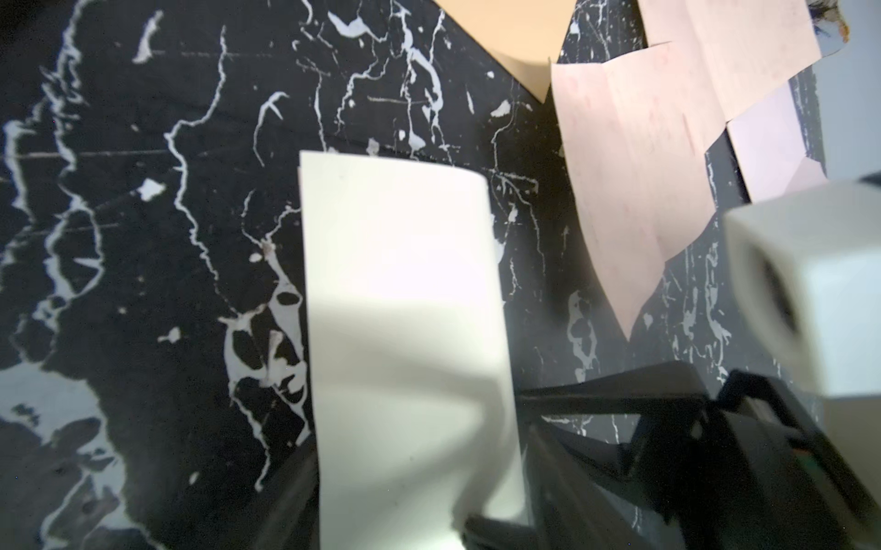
Prompt: gripper has to go left to reach the paper seen at (x=521, y=29)? Answer yes or no.
Response: No.

Prompt: Vertical misalignment, gripper frame, to the sheet seen at (x=638, y=165): how much and which way (inches)? A rough figure will do.
Response: 2 in up.

Prompt: With 13 in more along my pointing direction, would I still be short of the sheet seen at (x=638, y=165)? Answer yes or no.
Response: No.

